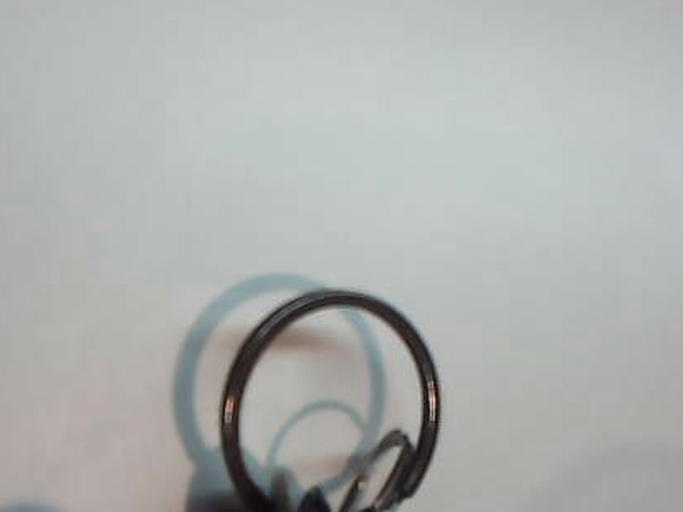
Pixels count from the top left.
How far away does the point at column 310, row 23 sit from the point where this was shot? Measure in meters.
0.115 m

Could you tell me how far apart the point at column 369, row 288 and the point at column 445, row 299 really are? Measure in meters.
0.015 m

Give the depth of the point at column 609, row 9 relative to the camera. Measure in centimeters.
14.8 cm

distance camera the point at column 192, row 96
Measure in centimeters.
10.5 cm

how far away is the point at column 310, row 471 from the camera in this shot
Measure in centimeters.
11.0 cm

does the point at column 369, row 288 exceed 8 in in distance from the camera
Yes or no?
no

